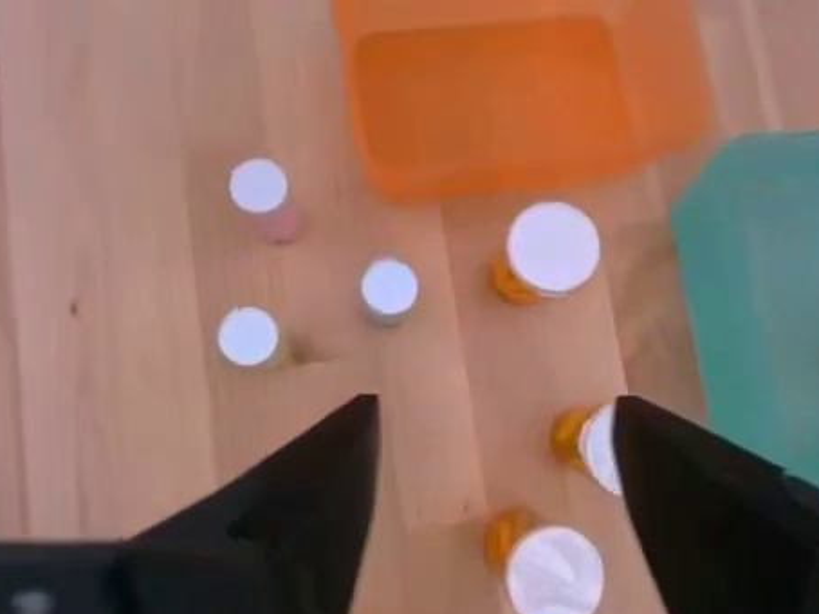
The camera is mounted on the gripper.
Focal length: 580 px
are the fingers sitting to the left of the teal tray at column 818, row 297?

Yep.

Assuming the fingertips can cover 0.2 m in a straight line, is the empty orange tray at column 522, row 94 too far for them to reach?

Yep.

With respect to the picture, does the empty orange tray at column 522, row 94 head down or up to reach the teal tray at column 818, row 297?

Down.

